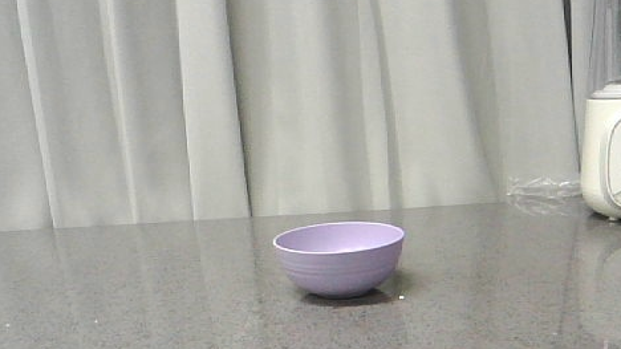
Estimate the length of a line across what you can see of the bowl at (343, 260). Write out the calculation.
Physical size ≈ 11.4 cm
Opposite edges: (279, 260), (397, 260)
Size in the image = 397 − 279 = 118 px
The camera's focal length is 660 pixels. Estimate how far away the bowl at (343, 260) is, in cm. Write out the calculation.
Distance = focal length × physical size ÷ size in the image = 660 × 11.4 ÷ 118 = 63.8 cm
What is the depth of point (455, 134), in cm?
108.6
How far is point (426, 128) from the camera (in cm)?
109.0
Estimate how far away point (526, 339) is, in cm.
53.6
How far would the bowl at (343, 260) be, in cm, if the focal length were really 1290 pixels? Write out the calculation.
Distance = focal length × physical size ÷ size in the image = 1290 × 11.4 ÷ 118 = 124.6 cm
